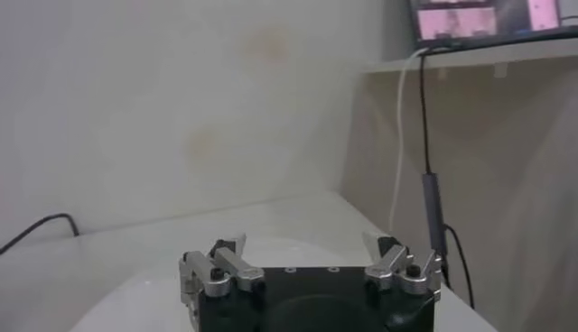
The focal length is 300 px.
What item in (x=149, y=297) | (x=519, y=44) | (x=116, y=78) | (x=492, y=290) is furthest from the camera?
(x=492, y=290)

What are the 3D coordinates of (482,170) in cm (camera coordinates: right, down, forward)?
(50.1, -0.4, 77.2)

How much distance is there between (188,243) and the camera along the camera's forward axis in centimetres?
50.1

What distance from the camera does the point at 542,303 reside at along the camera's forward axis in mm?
970

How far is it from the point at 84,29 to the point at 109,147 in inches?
7.94

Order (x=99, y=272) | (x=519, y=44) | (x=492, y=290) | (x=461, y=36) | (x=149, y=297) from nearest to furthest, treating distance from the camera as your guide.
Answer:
(x=519, y=44) → (x=149, y=297) → (x=99, y=272) → (x=461, y=36) → (x=492, y=290)

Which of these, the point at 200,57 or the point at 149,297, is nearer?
the point at 149,297

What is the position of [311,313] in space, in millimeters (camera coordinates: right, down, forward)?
(9, 62, 130)

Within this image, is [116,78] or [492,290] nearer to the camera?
[116,78]

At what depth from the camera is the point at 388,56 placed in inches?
25.57

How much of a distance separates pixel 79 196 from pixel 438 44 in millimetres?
748

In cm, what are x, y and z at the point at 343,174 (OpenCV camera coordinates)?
(12.0, 0.7, 68.4)

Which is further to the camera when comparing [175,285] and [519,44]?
[175,285]

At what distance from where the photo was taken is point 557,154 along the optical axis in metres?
0.823

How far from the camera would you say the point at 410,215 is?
2.472 ft

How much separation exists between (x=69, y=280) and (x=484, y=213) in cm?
93.6

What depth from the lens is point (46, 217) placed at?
0.506 meters

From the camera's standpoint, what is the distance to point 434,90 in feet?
2.237

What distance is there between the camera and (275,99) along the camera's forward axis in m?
0.606

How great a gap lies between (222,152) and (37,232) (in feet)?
1.211

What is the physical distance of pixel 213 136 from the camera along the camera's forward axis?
590 millimetres

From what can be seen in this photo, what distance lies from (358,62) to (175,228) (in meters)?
0.501

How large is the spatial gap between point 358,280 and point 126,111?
537 mm
